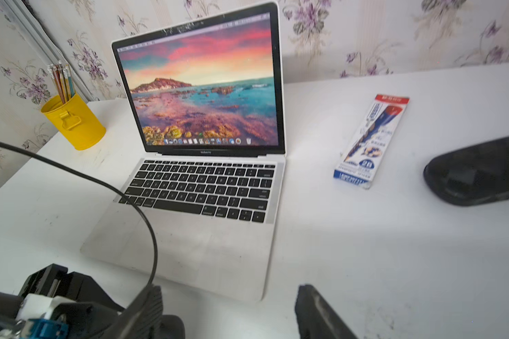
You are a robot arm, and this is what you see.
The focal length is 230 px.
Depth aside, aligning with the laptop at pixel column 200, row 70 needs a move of 4.1cm left and 5.0cm up.
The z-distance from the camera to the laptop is 36.6cm.
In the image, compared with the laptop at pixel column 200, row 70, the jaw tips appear lower.
